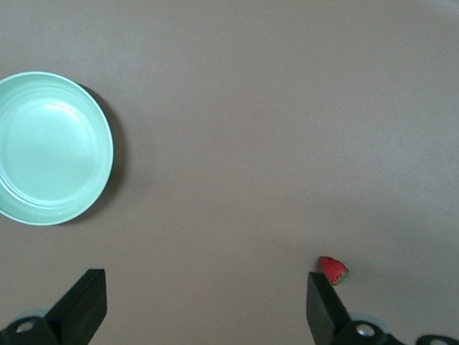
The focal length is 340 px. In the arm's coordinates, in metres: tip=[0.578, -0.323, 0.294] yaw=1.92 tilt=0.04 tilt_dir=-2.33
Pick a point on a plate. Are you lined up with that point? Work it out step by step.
Plate: pixel (38, 137)
Going straight down, the gripper lands at: (225, 197)
Offset right in the picture ≈ -0.250 m
Offset up in the picture ≈ 0.085 m
Picture right, in the arm's axes = (cos(yaw), sin(yaw)) = (cos(1.92), sin(1.92)) = (-0.342, 0.940)
Picture up, in the arm's axes = (-sin(yaw), cos(yaw)) = (-0.940, -0.342)
Move = offset right × picture right + offset up × picture up = -0.250 × (-0.342, 0.940) + 0.085 × (-0.940, -0.342) = (0.006, -0.264) m
New position = tip + move = (0.578, -0.323) + (0.006, -0.264) = (0.584, -0.587) m
Length of the move = √(0.006² + (-0.264)²) = 0.264 m
Lined up (within 0.02 m)? 0.264 ≥ 0.02, so no
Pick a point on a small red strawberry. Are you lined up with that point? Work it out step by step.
Small red strawberry: pixel (336, 272)
Going straight down, the gripper lands at: (225, 197)
Offset right in the picture ≈ 0.139 m
Offset up in the picture ≈ -0.093 m
Picture right, in the arm's axes = (cos(yaw), sin(yaw)) = (cos(1.92), sin(1.92)) = (-0.342, 0.940)
Picture up, in the arm's axes = (-sin(yaw), cos(yaw)) = (-0.940, -0.342)
Move = offset right × picture right + offset up × picture up = 0.139 × (-0.342, 0.940) + (-0.093) × (-0.940, -0.342) = (0.040, 0.162) m
New position = tip + move = (0.578, -0.323) + (0.040, 0.162) = (0.618, -0.161) m
Length of the move = √(0.040² + 0.162²) = 0.167 m
Lined up (within 0.02 m)? 0.167 ≥ 0.02, so no
